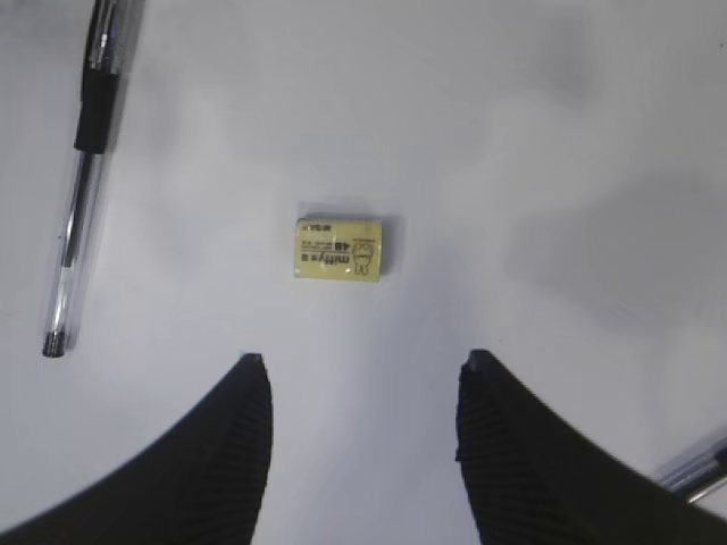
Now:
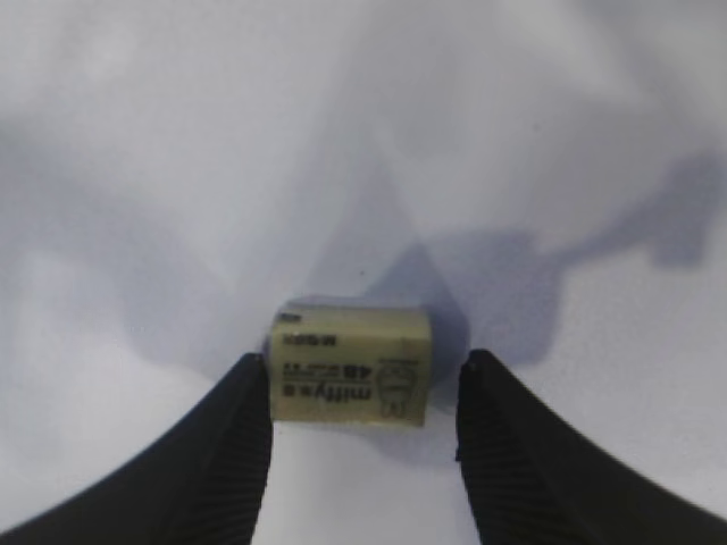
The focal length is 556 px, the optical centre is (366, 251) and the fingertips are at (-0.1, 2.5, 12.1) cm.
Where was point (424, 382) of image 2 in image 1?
[378, 255]
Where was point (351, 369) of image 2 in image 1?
[338, 245]
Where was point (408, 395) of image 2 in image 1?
[369, 261]
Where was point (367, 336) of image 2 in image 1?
[347, 226]
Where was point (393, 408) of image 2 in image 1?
[361, 268]
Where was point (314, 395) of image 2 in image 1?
[318, 260]
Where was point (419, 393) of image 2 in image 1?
[375, 261]
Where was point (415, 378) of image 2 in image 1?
[372, 250]
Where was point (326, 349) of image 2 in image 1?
[325, 232]
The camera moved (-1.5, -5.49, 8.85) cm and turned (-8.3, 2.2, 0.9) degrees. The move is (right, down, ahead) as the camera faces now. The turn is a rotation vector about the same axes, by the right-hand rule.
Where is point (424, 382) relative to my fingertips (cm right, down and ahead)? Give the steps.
Match in image 1: (378, 255)
Lens distortion: small
Without the rotation = (378, 255) rotated by (8.3, -2.2, -0.9) degrees = (356, 174)
Shift in y = 174 - 382 = -208 px
Pixels from centre = 174 - 251 = -77 px
Depth = (focal length * move down - pixels from centre * move ahead) / shift = (556 * (-5.49) - (-77) * 8.85) / (-208) = (-3052.44 - (-681.45)) / (-208) = -2370.99 / (-208) = 11.4 cm
Right of the camera = (x - centre x) * depth / focal length = (424 - 366) * 11.4 / 556 = 1.2 cm
Down from the camera = (y - centre y) * depth / focal length = (382 - 251) * 11.4 / 556 = 2.7 cm
From the fingertips = (right, down, depth) - fingertips = (1.2, 2.7, 11.4) - (-0.1, 2.5, 12.1) = (1.3, 0.2, -0.7) cm
Would closing now pinch that exact spot? yes
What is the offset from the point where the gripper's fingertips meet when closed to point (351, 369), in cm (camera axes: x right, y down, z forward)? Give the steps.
Match in image 1: (338, 245)
Lens distortion: small
Without the rotation = (338, 245) rotated by (8.3, -2.2, -0.9) degrees = (315, 164)
Shift in y = 164 - 369 = -205 px
Pixels from centre = 164 - 251 = -87 px
Depth = (focal length * move down - pixels from centre * move ahead) / shift = (556 * (-5.49) - (-87) * 8.85) / (-205) = (-3052.44 - (-769.95)) / (-205) = -2282.49 / (-205) = 11.1 cm
Right of the camera = (x - centre x) * depth / focal length = (351 - 366) * 11.1 / 556 = -0.3 cm
Down from the camera = (y - centre y) * depth / focal length = (369 - 251) * 11.1 / 556 = 2.4 cm
From the fingertips = (right, down, depth) - fingertips = (-0.3, 2.4, 11.1) - (-0.1, 2.5, 12.1) = (-0.2, -0.1, -1.0) cm
Would closing now pinch that exact spot? yes
